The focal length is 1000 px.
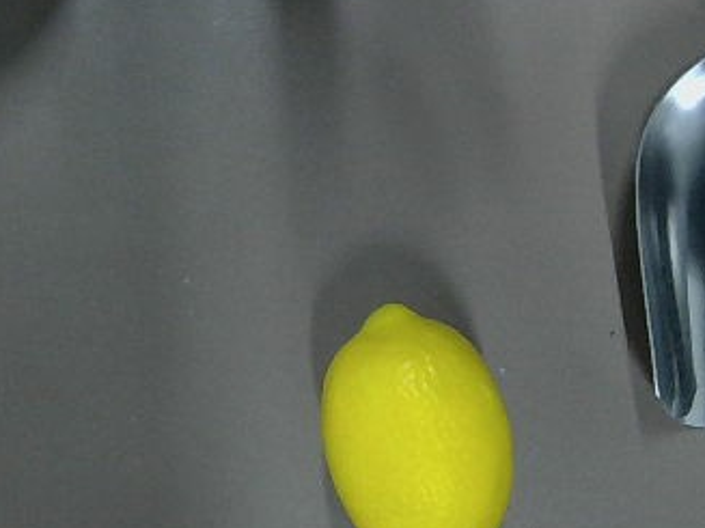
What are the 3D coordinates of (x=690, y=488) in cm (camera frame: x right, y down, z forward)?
(13.0, 8.6, 39.0)

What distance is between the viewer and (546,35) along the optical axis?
39.4cm

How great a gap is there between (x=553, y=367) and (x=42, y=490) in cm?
19.7

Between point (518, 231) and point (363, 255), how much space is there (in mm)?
62

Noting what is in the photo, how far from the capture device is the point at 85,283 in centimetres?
38.2

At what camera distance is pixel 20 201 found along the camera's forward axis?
0.381 m

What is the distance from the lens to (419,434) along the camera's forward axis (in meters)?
0.324

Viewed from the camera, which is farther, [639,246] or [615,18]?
[615,18]

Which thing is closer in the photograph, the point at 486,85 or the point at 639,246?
the point at 639,246

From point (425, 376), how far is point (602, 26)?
167 millimetres

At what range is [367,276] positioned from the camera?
0.387 m

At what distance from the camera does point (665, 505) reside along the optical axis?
38.9 centimetres

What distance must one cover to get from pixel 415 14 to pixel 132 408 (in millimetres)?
188

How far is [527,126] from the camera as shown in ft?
1.286

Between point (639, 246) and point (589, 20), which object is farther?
point (589, 20)

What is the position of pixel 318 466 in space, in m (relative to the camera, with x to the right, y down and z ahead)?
(-0.013, 0.076, 0.383)

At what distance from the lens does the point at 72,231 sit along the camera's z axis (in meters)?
0.382

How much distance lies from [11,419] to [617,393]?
0.229 meters

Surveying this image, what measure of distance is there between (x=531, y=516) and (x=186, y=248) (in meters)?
0.166

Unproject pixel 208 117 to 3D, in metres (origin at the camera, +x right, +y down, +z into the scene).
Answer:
(-0.056, -0.057, 0.386)

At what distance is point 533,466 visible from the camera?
38.7cm
